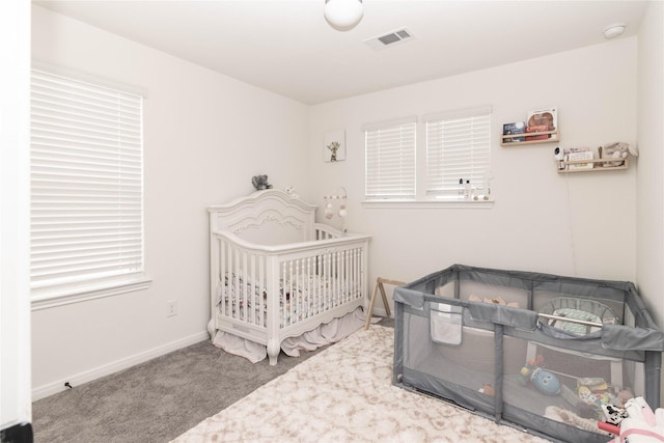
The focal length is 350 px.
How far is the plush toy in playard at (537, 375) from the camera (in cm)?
170.6
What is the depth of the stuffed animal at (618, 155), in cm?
233.6
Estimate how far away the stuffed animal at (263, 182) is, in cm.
327.3
